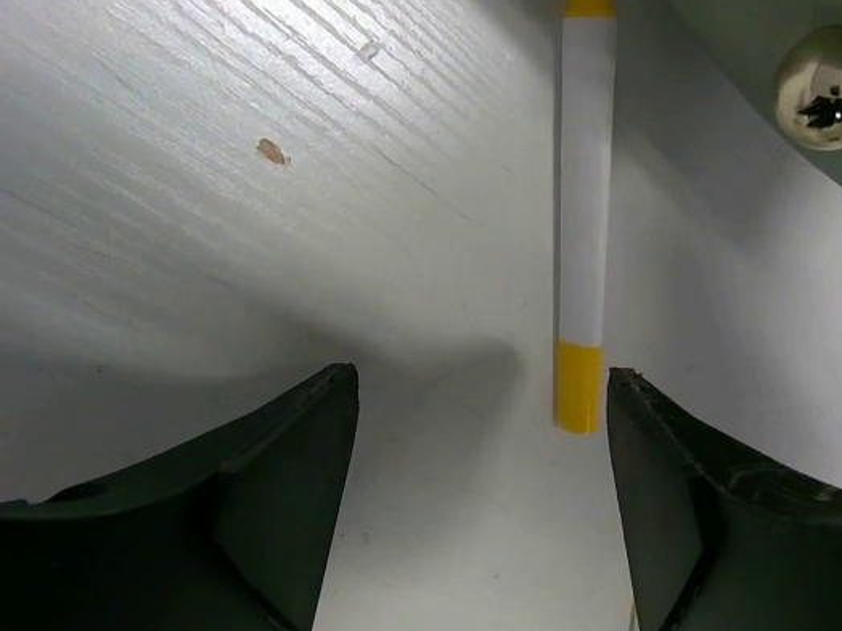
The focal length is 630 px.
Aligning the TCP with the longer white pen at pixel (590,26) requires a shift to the right.
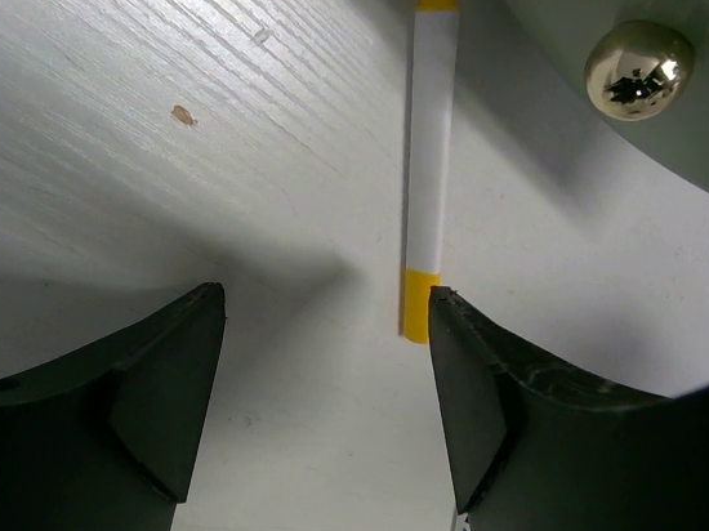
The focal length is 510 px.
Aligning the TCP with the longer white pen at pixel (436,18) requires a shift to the right.
